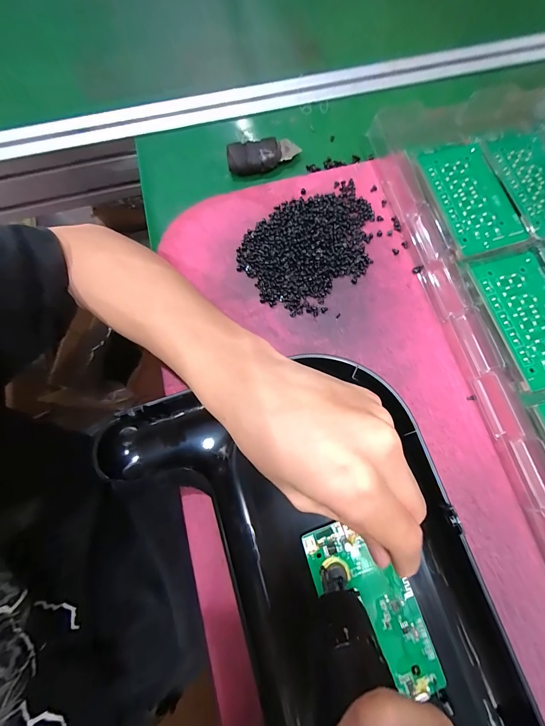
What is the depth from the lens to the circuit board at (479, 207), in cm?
27.8
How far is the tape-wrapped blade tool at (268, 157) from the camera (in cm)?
31.6
